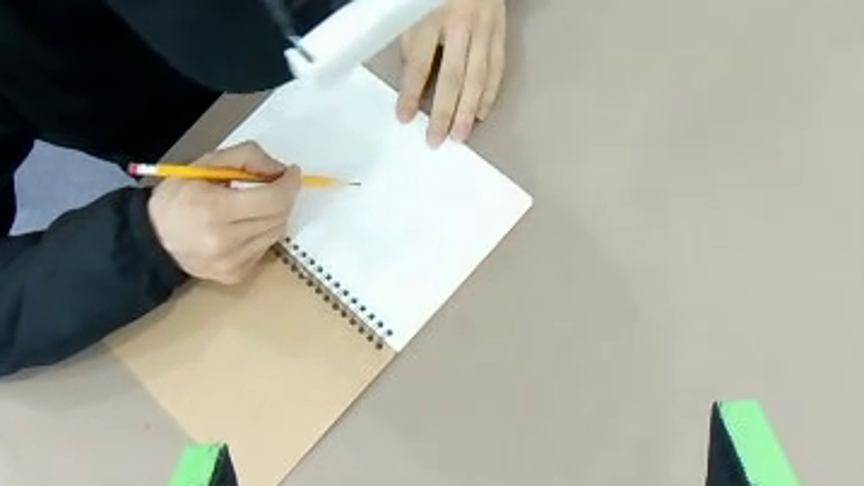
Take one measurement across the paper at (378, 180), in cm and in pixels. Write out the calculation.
Real span ≈ 12.0 cm
Opposite edges: (306, 253), (425, 134)
Span in the image = √((425 - 306)² + (253 - 134)²) = 168 px
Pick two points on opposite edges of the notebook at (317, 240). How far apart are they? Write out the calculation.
Real span ≈ 27.3 cm
Opposite edges: (165, 406), (425, 125)
Span in the image = √((425 - 165)² + (406 - 125)²) = 383 px
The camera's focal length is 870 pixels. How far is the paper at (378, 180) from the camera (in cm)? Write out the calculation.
Distance from the camera = focal length · real span / span in the image = 870 · 12.0 / 168 = 62.1 cm
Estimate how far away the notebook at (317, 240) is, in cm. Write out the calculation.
Distance from the camera = focal length · real span / span in the image = 870 · 27.3 / 383 = 62.0 cm
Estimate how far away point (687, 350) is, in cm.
53.6
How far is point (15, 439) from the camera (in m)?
0.595
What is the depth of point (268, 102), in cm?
65.3
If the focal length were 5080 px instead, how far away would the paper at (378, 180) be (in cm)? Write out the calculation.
Distance from the camera = focal length · real span / span in the image = 5080 · 12.0 / 168 = 362.9 cm
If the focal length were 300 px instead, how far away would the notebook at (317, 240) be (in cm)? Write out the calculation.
Distance from the camera = focal length · real span / span in the image = 300 · 27.3 / 383 = 21.4 cm
